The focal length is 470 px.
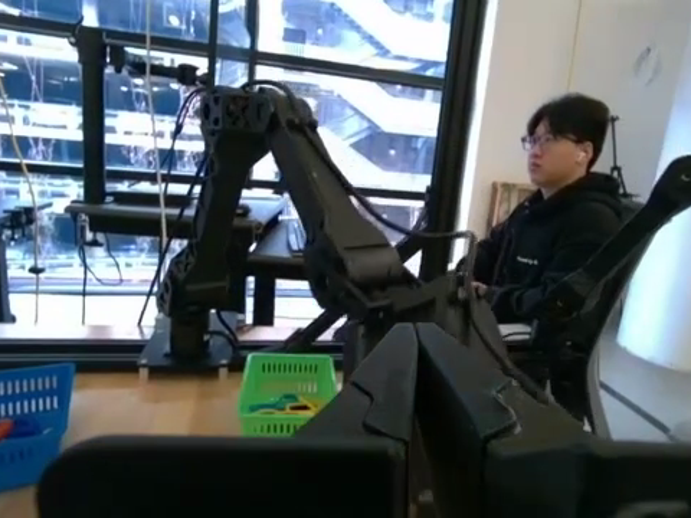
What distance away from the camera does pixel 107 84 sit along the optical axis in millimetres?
1143

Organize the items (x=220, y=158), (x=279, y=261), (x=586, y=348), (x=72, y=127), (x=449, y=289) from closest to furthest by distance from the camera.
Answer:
(x=449, y=289)
(x=220, y=158)
(x=586, y=348)
(x=279, y=261)
(x=72, y=127)

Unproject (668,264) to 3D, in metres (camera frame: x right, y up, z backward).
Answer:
(2.020, -0.031, -2.792)

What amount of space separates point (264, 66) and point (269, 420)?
9.745 ft

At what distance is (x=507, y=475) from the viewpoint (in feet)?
0.170

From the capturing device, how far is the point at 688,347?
108.27 inches

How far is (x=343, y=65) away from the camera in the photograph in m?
3.107

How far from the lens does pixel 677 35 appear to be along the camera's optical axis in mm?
2971

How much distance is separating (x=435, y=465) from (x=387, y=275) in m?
0.305

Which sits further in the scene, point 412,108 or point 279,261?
point 412,108

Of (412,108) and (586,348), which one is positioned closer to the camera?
(586,348)

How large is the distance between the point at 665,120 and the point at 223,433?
143.51 inches

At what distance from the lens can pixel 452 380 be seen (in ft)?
0.244

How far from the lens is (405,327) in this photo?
10.2cm

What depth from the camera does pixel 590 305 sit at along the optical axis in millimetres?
771

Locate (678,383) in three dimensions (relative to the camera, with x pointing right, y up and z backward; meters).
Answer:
(1.968, -0.736, -2.624)

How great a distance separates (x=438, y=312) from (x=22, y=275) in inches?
104.32

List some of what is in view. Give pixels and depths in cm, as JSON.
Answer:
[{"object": "green basket", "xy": [284, 392], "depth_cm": 63.8}, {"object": "seated person", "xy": [559, 229], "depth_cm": 120.8}]
